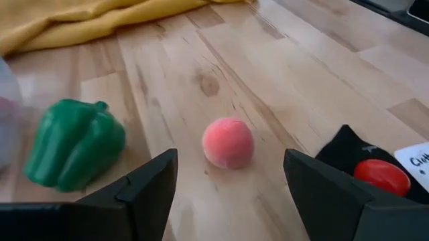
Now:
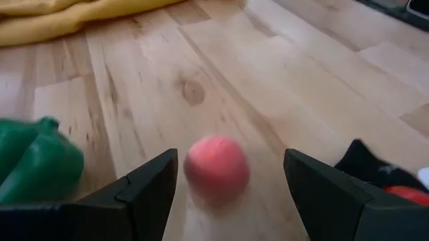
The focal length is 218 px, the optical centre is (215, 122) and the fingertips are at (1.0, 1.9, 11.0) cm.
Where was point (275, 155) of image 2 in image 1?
[276, 137]
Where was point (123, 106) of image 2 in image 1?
[152, 96]
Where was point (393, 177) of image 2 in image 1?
[373, 154]
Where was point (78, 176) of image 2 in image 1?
[123, 147]
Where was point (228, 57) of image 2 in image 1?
[240, 56]
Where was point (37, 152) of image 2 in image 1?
[97, 125]
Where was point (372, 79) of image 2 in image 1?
[367, 76]
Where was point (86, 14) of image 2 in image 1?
[119, 19]
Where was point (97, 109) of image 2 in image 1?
[131, 99]
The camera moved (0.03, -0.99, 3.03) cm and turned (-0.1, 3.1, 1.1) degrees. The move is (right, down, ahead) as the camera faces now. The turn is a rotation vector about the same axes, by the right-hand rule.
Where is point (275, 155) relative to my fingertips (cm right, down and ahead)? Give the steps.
Same point in image 1: (276, 137)
Lens distortion: small
Without the rotation = (276, 137) rotated by (0.1, -3.1, -1.1) degrees = (264, 135)
Disparity in y = 135 - 155 = -20 px
Pixels from centre = 135 - 122 = 13 px
Depth = (focal length * move down - pixels from centre * move ahead) / disparity = (218 * (-0.99) - 13 * 3.03) / (-20) = (-215.82 - 39.39) / (-20) = -255.21 / (-20) = 12.8 cm
Right of the camera = (x - centre x) * depth / focal length = (275 - 215) * 12.8 / 218 = 3.5 cm
Down from the camera = (y - centre y) * depth / focal length = (155 - 122) * 12.8 / 218 = 1.9 cm
Offset = (right, down, depth) - fingertips = (3.5, 1.9, 12.8) - (1.0, 1.9, 11.0) = (2.5, 0.0, 1.8) cm
Between the fingers? no
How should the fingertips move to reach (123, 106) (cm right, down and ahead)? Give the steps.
Same point in image 1: (152, 96)
Lens distortion: small
Without the rotation = (152, 96) rotated by (0.1, -3.1, -1.1) degrees = (138, 97)
Disparity in x = 138 - 123 = 15 px
Pixels from centre = 138 - 215 = -77 px
Depth = (focal length * move right - pixels from centre * move ahead) / disparity = (218 * 0.03 - (-77) * 3.03) / 15 = (6.54 - (-233.31)) / 15 = 239.85 / 15 = 16.0 cm
Right of the camera = (x - centre x) * depth / focal length = (123 - 215) * 16.0 / 218 = -6.8 cm
Down from the camera = (y - centre y) * depth / focal length = (106 - 122) * 16.0 / 218 = -1.2 cm
Offset = (right, down, depth) - fingertips = (-6.8, -1.2, 16.0) - (1.0, 1.9, 11.0) = (-7.8, -3.1, 5.0) cm
Between the fingers? no
